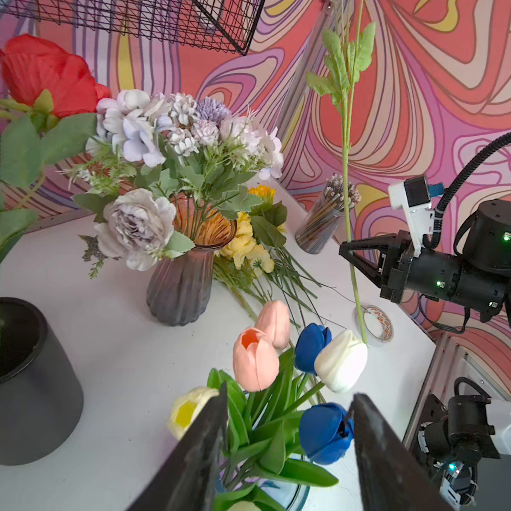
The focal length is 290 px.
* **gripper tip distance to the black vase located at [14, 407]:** 28.5 cm
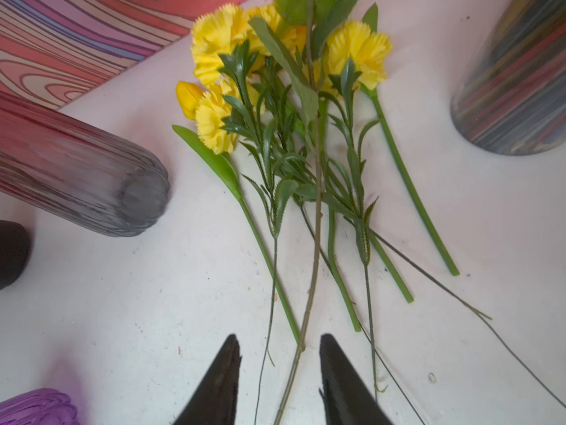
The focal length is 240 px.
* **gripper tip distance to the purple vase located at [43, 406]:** 31.1 cm
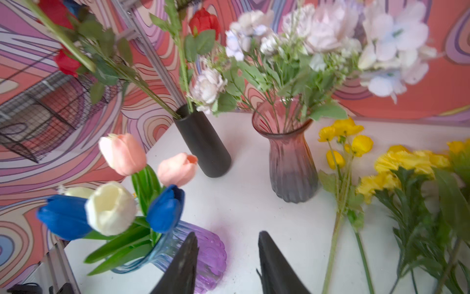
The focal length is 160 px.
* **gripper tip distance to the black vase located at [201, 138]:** 35.5 cm
